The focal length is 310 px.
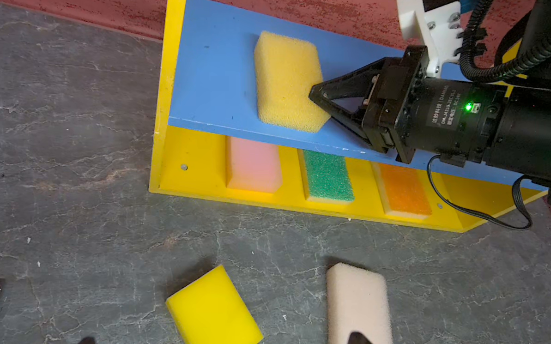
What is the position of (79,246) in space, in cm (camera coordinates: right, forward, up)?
(-22.4, 32.3, -8.0)

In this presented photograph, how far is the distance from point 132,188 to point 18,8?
37.1 cm

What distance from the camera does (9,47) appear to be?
0.412 m

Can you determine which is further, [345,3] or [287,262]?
[345,3]

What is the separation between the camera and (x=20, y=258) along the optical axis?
11.54 inches

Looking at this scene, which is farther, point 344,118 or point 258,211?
point 258,211

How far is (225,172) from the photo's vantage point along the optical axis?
0.438 meters

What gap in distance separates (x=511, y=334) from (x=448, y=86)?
412mm

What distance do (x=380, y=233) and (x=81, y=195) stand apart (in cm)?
42.8

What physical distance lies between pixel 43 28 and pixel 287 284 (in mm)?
529

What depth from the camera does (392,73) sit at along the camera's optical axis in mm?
270

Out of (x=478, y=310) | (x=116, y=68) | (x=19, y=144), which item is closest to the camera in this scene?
(x=19, y=144)

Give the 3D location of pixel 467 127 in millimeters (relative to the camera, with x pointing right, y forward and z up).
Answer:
(138, 259, 31)

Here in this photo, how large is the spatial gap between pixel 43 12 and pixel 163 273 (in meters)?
0.464

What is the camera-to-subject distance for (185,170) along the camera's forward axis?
41.4 centimetres

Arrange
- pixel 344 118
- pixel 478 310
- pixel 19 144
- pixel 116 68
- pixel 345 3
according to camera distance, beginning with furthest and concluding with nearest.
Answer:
pixel 345 3, pixel 478 310, pixel 116 68, pixel 19 144, pixel 344 118

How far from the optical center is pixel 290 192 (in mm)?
466

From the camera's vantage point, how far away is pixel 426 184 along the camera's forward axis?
58.0 cm

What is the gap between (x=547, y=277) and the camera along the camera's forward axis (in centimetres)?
59.6

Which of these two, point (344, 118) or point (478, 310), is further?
point (478, 310)

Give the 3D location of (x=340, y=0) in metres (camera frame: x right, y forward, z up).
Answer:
(0.103, 0.552, 0.269)

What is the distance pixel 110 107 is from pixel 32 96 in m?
0.105

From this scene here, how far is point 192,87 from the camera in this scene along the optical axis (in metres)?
0.316
